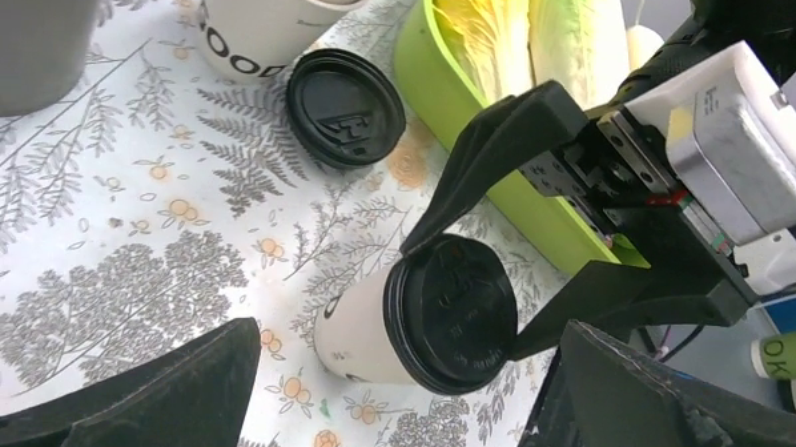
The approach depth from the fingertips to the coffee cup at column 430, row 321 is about 6.8 centimetres.
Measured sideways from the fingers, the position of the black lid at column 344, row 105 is 5.4 centimetres to the left.
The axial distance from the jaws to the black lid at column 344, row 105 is 26.6 centimetres.
